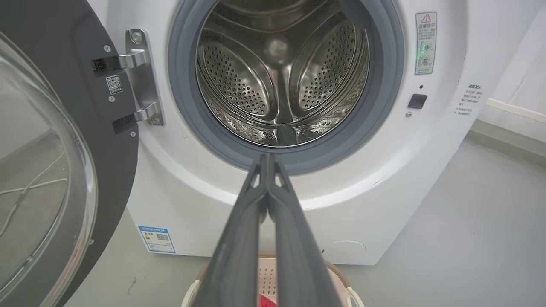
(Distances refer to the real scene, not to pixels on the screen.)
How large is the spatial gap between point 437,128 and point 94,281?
814mm

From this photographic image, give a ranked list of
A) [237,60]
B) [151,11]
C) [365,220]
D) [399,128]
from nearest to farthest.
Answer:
[151,11]
[399,128]
[365,220]
[237,60]

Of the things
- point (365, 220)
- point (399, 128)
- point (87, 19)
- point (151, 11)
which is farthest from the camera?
point (365, 220)

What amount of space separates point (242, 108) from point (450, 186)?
96.4 centimetres

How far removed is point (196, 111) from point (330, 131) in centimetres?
26.3

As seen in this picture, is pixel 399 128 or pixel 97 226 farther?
pixel 399 128

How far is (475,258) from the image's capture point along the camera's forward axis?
62.5 cm

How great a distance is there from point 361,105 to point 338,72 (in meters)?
0.371

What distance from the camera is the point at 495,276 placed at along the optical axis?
57.9 cm

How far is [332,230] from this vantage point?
475 mm

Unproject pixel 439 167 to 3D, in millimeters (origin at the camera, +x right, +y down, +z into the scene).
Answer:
(305, 34, 372)

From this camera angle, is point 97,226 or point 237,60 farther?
point 237,60

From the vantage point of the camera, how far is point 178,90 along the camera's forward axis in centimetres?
32.2

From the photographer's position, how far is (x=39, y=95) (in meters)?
0.193

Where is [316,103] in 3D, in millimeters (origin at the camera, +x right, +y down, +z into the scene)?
(161, -160, 746)

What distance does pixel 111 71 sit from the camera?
0.255 meters

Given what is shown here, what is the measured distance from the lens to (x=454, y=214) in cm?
77.3

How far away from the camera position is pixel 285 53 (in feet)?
2.145

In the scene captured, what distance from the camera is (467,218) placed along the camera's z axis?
0.761 meters

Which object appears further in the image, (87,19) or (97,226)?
(97,226)

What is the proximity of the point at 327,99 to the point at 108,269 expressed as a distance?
812 millimetres

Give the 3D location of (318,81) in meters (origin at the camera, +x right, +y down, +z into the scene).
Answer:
(0.158, -0.226, 0.708)

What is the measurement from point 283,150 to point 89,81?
0.327 meters
